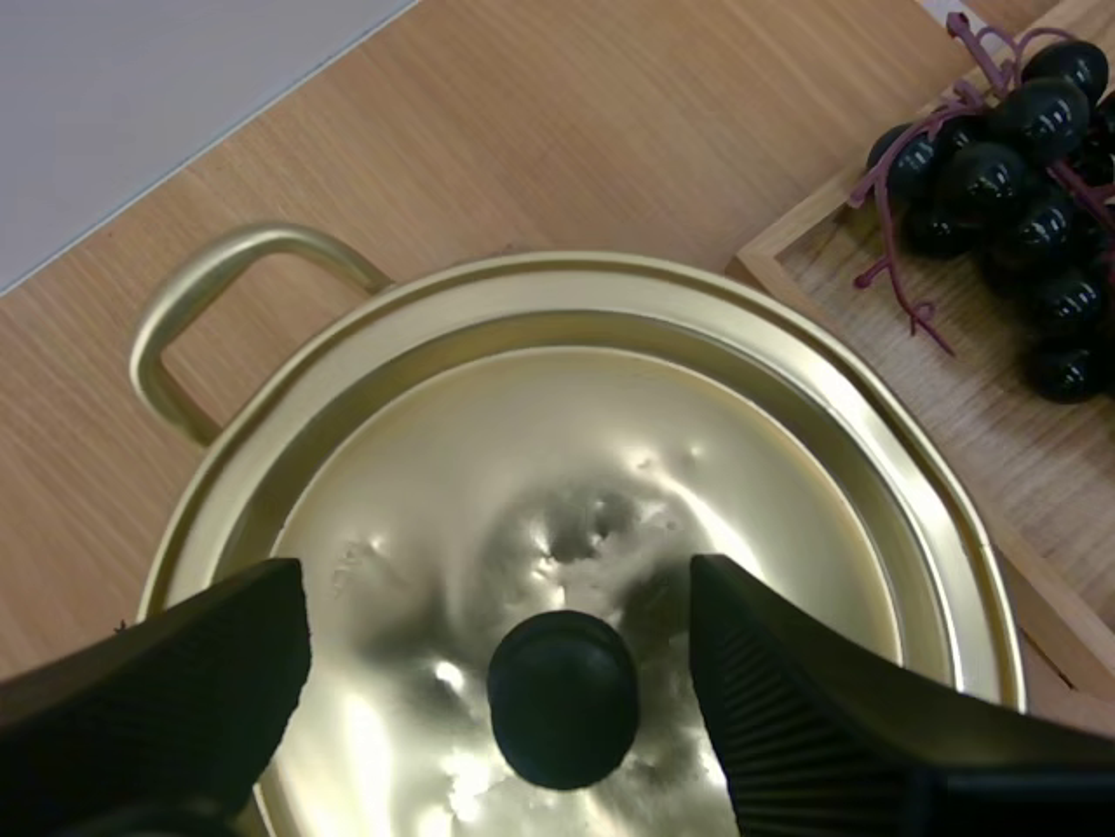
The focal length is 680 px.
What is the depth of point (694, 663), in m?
0.115
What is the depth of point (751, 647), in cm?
8.6
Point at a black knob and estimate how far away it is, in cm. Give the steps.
Position in the image: (563, 696)
Opposite edges: (491, 712), (637, 689)
Apparent span = √((637 − 491)² + (712 − 689)²) = 148 px
True span ≈ 2.4 cm
Distance from the camera = focal length × true span ÷ apparent span = 680 × 2.4 ÷ 148 = 11.0 cm
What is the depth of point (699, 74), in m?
0.234
